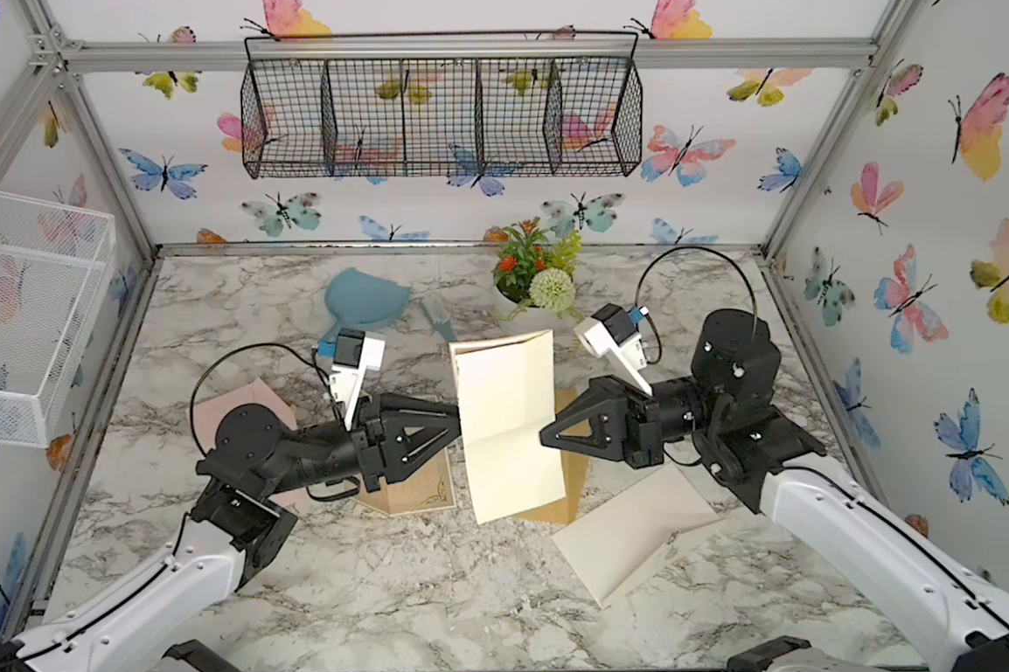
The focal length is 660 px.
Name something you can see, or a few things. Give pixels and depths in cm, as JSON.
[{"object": "cream white envelope", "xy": [604, 547], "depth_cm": 88.2}, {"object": "white pot with artificial plant", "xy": [534, 267], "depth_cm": 99.8}]
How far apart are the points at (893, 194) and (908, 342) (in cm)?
21.7
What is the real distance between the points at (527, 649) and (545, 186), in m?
0.752
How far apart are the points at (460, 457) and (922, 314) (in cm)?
71.0
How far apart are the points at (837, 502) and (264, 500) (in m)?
0.477
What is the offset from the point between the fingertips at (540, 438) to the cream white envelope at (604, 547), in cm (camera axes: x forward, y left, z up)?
24.1, -12.7, -19.2
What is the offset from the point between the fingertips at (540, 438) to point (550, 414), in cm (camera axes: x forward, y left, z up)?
-1.0, -0.8, 2.4
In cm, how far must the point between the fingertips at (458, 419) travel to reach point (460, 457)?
4.1
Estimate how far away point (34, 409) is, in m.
0.638
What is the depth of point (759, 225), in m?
1.219
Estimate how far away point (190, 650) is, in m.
0.679
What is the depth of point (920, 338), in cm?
90.4
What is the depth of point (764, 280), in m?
1.195
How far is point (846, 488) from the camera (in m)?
0.535
